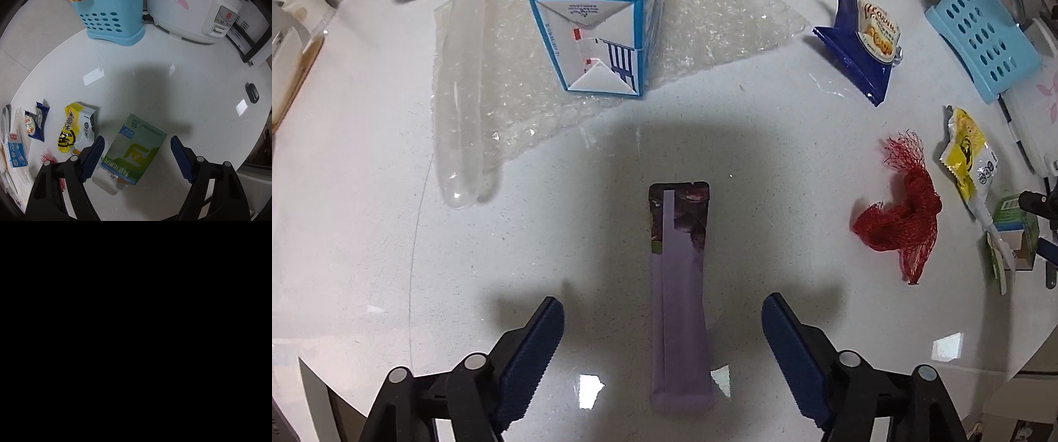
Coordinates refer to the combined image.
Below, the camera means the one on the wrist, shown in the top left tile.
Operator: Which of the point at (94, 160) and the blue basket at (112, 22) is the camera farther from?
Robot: The blue basket at (112, 22)
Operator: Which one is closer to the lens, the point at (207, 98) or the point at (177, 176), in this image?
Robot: The point at (177, 176)
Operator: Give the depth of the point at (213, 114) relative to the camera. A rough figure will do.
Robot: 16 cm
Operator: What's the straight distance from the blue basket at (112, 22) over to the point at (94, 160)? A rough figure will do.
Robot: 22 cm
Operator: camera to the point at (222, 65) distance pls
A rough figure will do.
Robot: 18 cm
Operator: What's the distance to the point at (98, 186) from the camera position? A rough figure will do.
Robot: 14 cm
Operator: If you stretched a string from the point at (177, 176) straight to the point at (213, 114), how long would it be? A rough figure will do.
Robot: 13 cm
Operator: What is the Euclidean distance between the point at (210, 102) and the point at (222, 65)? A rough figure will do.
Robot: 12 cm
